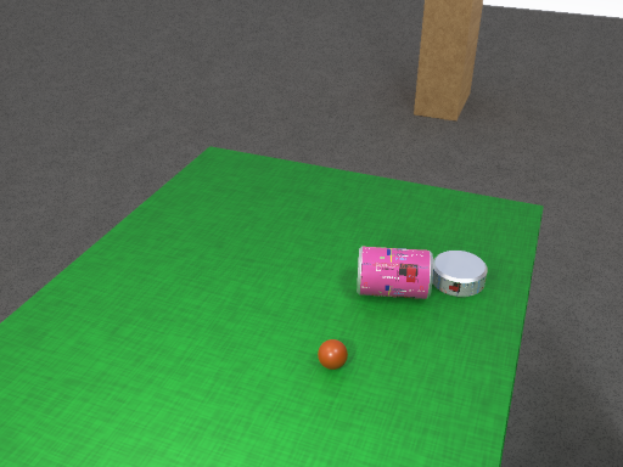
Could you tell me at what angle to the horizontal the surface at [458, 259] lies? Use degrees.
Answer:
0
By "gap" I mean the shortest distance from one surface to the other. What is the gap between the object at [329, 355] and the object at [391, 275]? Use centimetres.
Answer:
11.8
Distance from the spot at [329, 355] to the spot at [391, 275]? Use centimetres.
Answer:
17.4
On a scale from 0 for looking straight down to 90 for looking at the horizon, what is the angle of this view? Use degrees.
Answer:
57
